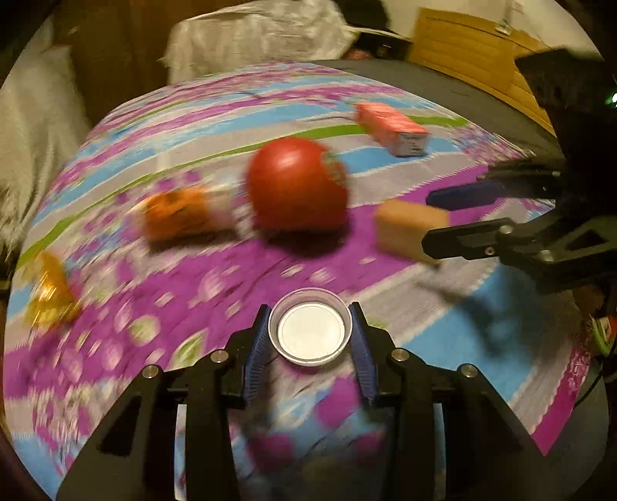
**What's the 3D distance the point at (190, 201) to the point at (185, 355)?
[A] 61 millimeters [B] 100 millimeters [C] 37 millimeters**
B

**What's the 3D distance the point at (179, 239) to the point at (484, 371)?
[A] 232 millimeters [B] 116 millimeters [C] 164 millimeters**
A

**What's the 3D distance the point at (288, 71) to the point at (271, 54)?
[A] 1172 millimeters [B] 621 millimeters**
B

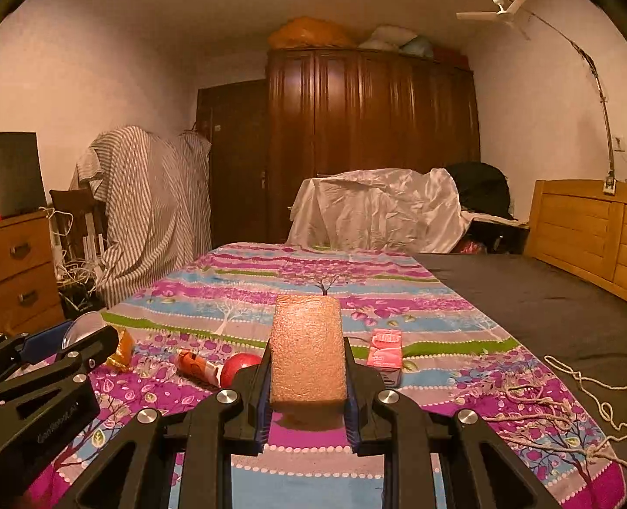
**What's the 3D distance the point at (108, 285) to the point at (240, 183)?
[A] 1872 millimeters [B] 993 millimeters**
A

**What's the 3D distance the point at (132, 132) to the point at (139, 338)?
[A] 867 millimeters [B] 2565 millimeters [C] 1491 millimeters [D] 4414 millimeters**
C

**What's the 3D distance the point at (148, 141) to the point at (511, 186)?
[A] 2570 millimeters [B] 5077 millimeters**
A

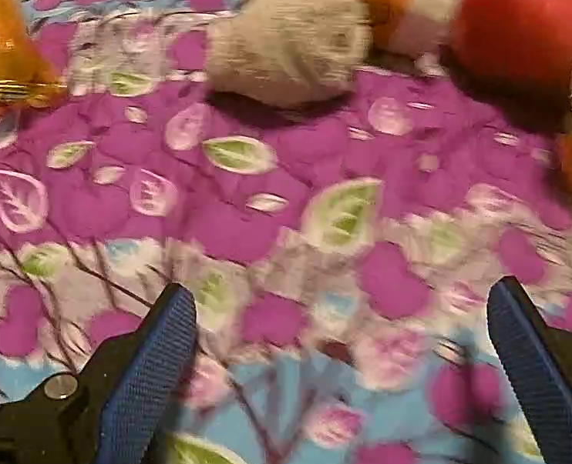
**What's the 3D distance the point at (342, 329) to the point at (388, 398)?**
24 millimeters

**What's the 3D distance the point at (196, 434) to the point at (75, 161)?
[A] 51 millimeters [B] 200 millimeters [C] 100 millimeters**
C

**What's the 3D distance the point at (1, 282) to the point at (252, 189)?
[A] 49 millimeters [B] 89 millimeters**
B

